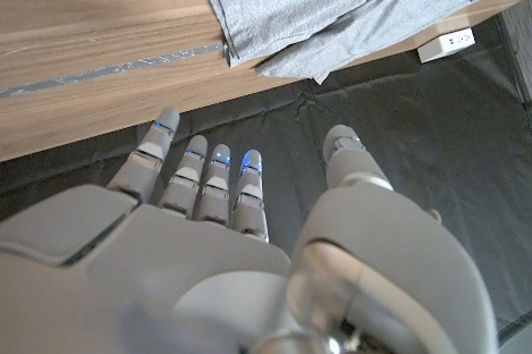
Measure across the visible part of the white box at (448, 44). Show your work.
Real span ≈ 17.5 cm
Edges: (419, 54), (473, 36)
Apparent span = √((473 − 419)² + (54 − 36)²) = 57 px
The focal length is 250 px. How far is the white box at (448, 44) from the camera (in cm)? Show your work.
Distance from the camera = focal length × real span ÷ apparent span = 250 × 17.5 ÷ 57 = 76.8 cm
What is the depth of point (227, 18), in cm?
25.8
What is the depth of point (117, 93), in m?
0.355
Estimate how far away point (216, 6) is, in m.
0.236
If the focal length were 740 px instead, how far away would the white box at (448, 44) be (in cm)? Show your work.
Distance from the camera = focal length × real span ÷ apparent span = 740 × 17.5 ÷ 57 = 227.2 cm
